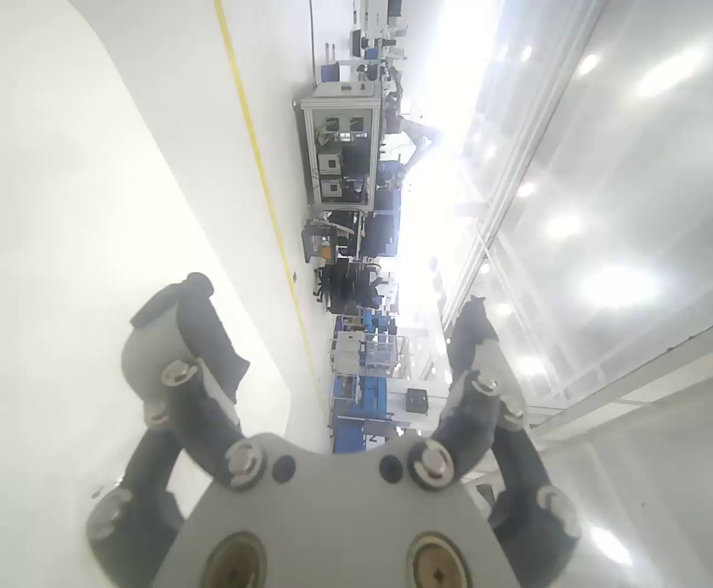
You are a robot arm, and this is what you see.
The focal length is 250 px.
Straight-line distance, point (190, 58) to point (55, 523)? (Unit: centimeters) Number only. 168.1
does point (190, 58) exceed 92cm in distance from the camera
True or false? True
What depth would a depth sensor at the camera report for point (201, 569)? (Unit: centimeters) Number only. 5.0
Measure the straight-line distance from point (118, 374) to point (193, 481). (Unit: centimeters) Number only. 24.3
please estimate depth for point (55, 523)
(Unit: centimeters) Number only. 23.5
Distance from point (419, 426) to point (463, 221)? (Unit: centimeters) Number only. 497.0
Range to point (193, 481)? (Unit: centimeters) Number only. 41.2
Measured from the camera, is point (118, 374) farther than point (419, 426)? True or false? False
